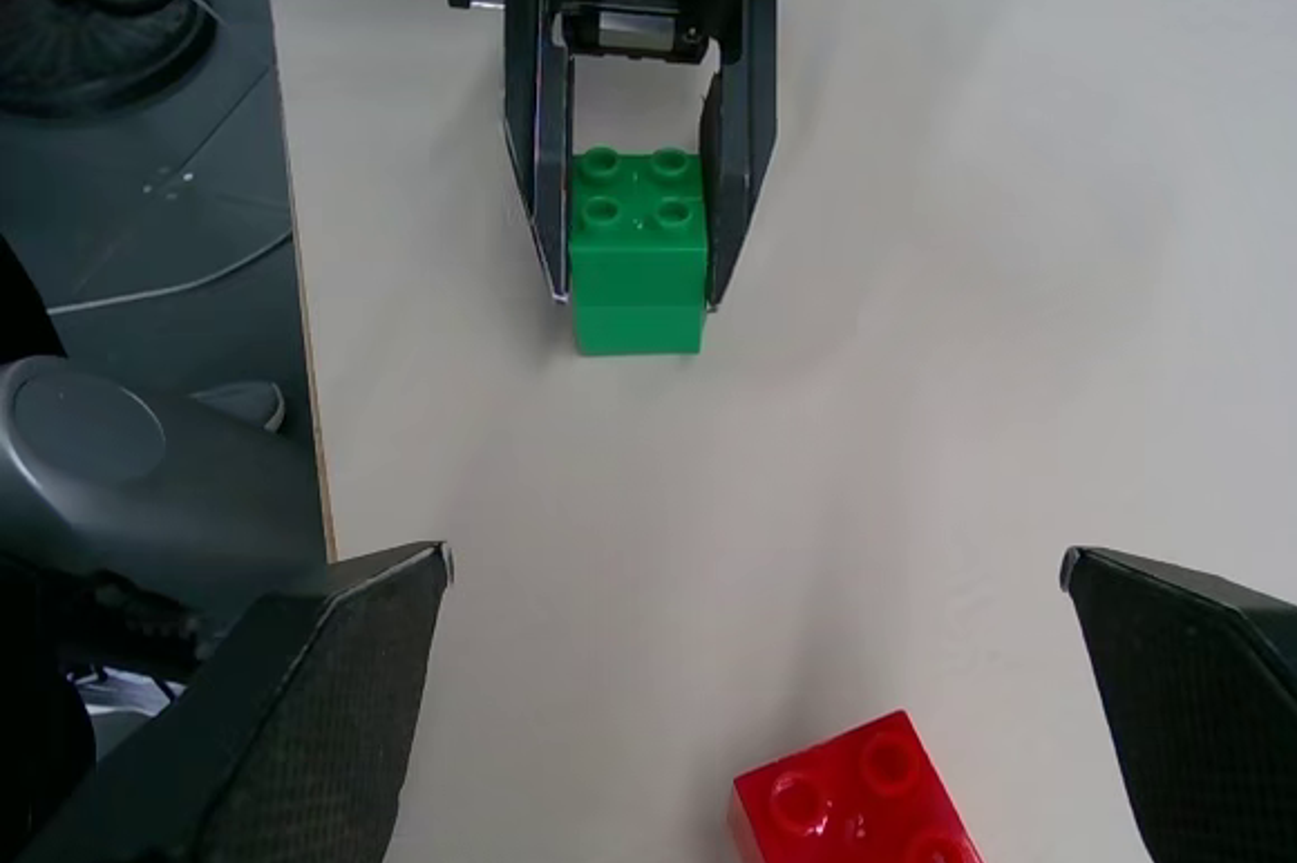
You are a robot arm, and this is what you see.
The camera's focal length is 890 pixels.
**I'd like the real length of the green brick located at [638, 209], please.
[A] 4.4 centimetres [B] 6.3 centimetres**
[A]

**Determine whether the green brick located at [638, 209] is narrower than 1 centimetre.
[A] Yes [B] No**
[B]

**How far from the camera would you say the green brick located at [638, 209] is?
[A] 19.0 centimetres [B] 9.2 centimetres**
[A]

